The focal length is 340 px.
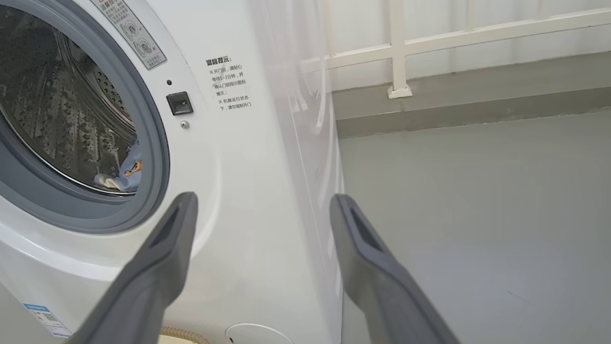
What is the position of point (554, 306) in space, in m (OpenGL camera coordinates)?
(0.367, -0.198, -0.558)

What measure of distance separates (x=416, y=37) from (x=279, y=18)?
0.842 meters

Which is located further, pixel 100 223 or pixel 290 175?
pixel 100 223

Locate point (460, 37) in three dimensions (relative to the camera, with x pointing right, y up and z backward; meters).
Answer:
(0.439, 0.385, -0.996)

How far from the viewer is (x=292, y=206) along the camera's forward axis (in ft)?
1.088

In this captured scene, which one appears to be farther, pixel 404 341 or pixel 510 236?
pixel 510 236

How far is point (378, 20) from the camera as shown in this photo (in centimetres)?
98.1

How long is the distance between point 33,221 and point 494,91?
3.755 feet

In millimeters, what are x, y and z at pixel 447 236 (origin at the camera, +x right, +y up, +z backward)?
(272, -124, -707)

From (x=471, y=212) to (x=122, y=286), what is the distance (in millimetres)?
785

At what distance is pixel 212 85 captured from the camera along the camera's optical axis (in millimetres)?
267

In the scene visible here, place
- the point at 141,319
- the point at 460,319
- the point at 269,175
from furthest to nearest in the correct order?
the point at 460,319 → the point at 269,175 → the point at 141,319

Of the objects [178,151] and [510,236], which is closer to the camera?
[178,151]

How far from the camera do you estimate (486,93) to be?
103.0 centimetres

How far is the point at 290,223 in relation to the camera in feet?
1.129

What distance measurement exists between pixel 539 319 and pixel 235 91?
0.556 meters

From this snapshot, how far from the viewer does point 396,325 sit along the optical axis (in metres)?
0.067

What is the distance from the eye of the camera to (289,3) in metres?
0.340

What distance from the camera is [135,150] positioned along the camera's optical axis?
0.513m

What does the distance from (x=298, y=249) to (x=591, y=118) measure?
982 millimetres

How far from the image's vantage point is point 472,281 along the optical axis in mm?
616

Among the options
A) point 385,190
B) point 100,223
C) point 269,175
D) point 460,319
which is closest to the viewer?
point 269,175

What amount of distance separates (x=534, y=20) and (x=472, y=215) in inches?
24.67
